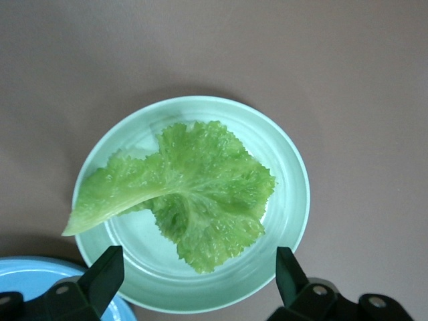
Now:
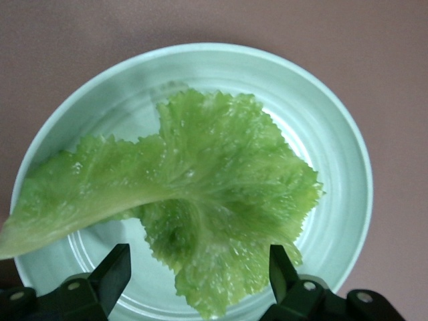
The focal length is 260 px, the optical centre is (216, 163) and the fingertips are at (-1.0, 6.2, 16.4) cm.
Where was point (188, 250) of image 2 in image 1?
[184, 228]
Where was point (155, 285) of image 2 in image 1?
[165, 256]
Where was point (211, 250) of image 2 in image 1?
[198, 226]
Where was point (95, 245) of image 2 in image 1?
[122, 229]
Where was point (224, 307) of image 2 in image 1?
[212, 267]
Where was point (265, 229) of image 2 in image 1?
[237, 211]
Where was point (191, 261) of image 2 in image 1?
[186, 234]
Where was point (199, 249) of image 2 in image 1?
[190, 225]
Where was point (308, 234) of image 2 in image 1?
[272, 213]
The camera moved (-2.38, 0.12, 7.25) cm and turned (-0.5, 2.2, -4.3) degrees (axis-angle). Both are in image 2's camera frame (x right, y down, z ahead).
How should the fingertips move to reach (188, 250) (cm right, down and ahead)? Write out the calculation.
In image 1: (184, 228)
Lens distortion: small
Without the rotation = (184, 228) rotated by (0.5, -2.2, 4.3) degrees = (169, 223)
Parallax in y = 223 - 250 = -27 px
Pixels from centre = 223 - 163 = 60 px
Depth = (focal length · move down - pixels from centre · move ahead) / parallax = (260 · 0.12 - 60 · 7.25) / (-27) = (31.2 - 435) / (-27) = -403.8 / (-27) = 15.0 cm
Right of the camera = (x - centre x) · depth / focal length = (188 - 216) · 15.0 / 260 = -1.6 cm
Down from the camera = (y - centre y) · depth / focal length = (250 - 163) · 15.0 / 260 = 5.0 cm
Offset = (right, down, depth) - fingertips = (-1.6, 5.0, 15.0) - (-1.0, 6.2, 16.4) = (-0.6, -1.2, -1.4) cm
If I closed now, would that point be between the fingertips? maybe
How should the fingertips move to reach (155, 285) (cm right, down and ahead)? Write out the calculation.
In image 1: (165, 256)
Lens distortion: small
Without the rotation = (165, 256) rotated by (0.5, -2.2, 4.3) degrees = (148, 250)
Parallax in y = 250 - 285 = -35 px
Pixels from centre = 250 - 163 = 87 px
Depth = (focal length · move down - pixels from centre · move ahead) / parallax = (260 · 0.12 - 87 · 7.25) / (-35) = (31.2 - 630.75) / (-35) = -599.55 / (-35) = 17.1 cm
Right of the camera = (x - centre x) · depth / focal length = (155 - 216) · 17.1 / 260 = -4.0 cm
Down from the camera = (y - centre y) · depth / focal length = (285 - 163) · 17.1 / 260 = 8.0 cm
Offset = (right, down, depth) - fingertips = (-4.0, 8.0, 17.1) - (-1.0, 6.2, 16.4) = (-3.0, 1.8, 0.7) cm
If I closed now, would that point be between the fingertips? no
